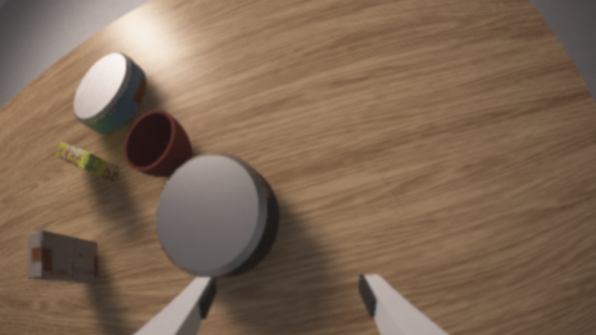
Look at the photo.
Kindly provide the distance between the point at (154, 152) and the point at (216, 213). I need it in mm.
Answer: 105 millimeters.
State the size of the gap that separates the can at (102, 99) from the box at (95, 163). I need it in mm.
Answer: 26 millimeters.
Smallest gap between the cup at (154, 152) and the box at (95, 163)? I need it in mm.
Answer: 41 millimeters.
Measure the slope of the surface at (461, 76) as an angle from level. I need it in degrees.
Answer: 0 degrees.
